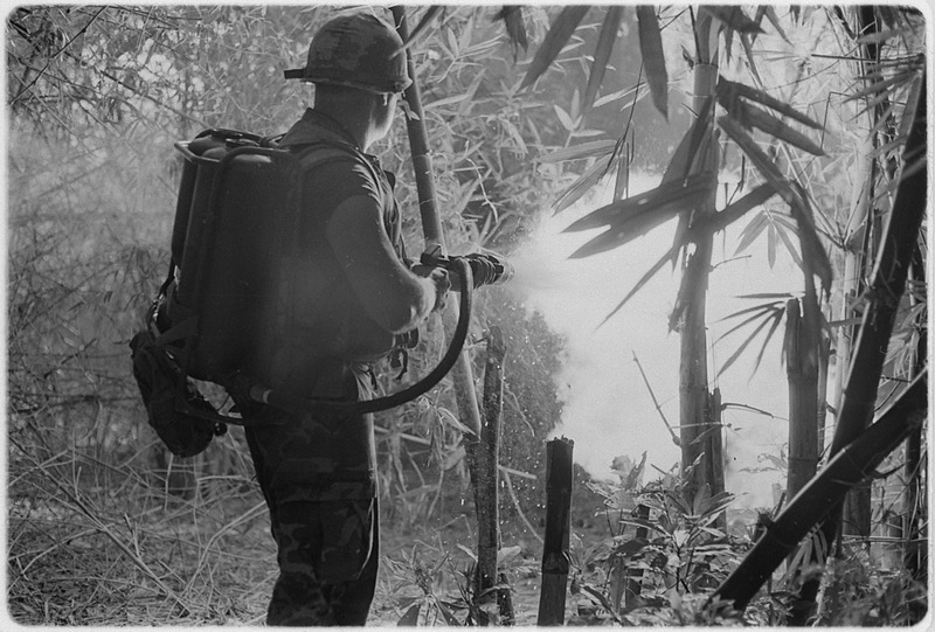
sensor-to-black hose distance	3.3 m
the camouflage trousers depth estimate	3.4 m
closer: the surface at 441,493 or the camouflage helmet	the camouflage helmet
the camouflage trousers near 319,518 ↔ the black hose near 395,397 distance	0.3 m
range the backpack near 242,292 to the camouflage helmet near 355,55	0.6 m
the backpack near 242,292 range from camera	3.3 m
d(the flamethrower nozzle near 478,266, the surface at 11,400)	1.3 m
